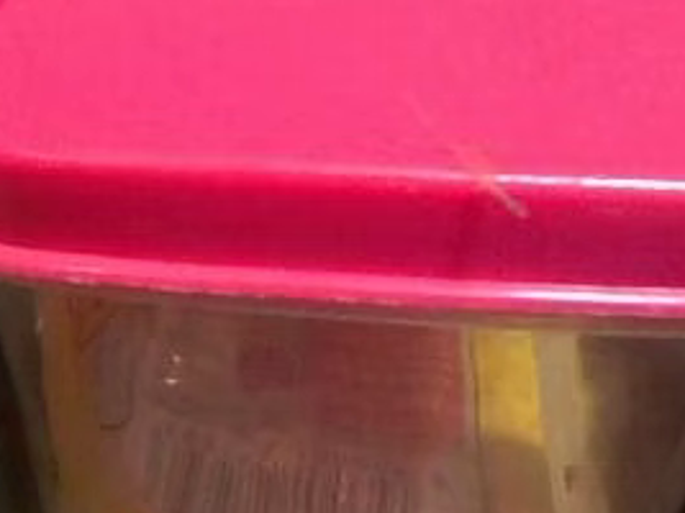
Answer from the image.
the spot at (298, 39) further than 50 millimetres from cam Yes.
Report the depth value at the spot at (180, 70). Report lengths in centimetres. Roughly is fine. Around 6 centimetres.
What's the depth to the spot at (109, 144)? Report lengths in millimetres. Around 56 millimetres.
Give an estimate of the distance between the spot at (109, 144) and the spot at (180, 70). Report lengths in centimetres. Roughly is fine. Around 1 centimetre.
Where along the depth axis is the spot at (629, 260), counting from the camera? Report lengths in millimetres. Around 58 millimetres.
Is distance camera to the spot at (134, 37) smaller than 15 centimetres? Yes.
